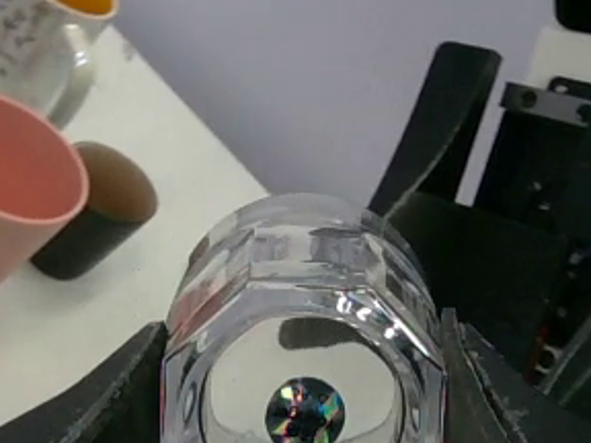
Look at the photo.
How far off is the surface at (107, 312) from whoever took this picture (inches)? approx. 22.4 in
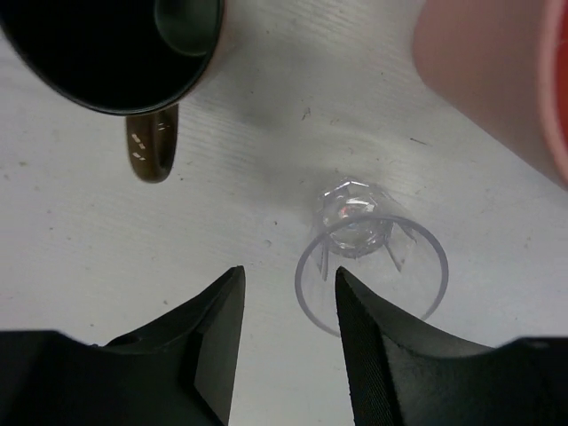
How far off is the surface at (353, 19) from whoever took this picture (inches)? approx. 6.5 in
